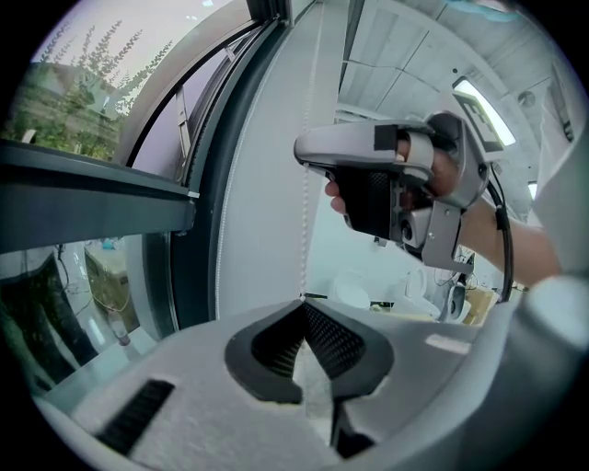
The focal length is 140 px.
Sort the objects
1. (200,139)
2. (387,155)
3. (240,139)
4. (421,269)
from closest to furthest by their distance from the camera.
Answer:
(387,155) < (200,139) < (240,139) < (421,269)

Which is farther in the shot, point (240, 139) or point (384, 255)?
point (384, 255)

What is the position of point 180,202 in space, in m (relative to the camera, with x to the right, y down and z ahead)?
(-0.238, -0.065, 0.232)

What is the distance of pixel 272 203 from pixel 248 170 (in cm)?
10.2

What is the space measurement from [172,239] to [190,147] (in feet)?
0.75

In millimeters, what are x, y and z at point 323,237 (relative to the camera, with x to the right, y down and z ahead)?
(345, 41, 1789)

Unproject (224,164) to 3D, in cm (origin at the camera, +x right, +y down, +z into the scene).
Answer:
(-16.5, -16.0, 27.4)

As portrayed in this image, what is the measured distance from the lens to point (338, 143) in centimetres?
8.7

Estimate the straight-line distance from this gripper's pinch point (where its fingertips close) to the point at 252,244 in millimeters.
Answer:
236

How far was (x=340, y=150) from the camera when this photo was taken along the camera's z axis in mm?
87

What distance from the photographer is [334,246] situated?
5.876ft

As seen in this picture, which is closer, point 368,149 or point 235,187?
point 368,149

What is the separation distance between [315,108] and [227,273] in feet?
1.57

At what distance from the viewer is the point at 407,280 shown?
62.34 inches

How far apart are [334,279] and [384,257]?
0.80 metres

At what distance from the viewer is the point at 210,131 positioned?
0.23 meters

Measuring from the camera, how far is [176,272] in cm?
30.0

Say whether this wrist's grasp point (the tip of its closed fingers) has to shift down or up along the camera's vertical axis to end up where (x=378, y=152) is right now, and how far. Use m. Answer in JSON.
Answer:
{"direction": "up", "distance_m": 0.108}

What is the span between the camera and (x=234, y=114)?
256 mm

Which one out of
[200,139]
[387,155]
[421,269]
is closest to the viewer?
[387,155]

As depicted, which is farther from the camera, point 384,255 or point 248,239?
point 384,255

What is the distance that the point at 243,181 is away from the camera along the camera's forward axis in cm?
30.6

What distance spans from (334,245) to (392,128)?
178.7 cm

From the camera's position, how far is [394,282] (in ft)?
5.80

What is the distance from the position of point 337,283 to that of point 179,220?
1.61 meters

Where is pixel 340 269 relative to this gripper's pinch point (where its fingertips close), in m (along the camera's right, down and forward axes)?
(0.575, 0.415, 1.696)

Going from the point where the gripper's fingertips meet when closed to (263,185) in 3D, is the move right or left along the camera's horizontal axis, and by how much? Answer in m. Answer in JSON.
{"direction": "left", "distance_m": 0.085}
